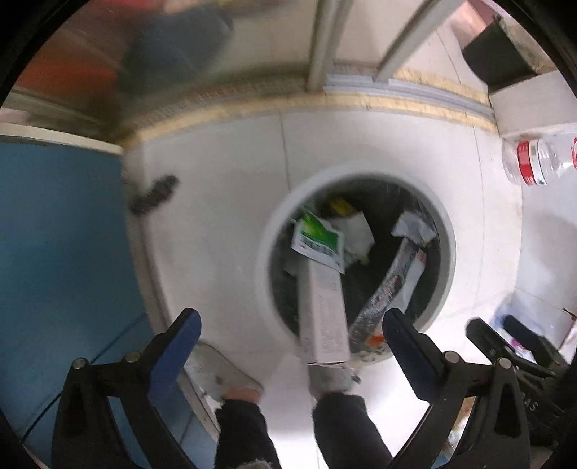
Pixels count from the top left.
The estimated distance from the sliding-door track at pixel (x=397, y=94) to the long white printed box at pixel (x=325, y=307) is 0.58 meters.
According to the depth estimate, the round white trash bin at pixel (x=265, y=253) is 0.27 meters from the camera.
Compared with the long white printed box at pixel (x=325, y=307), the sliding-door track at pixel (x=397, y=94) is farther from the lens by 0.18 meters.
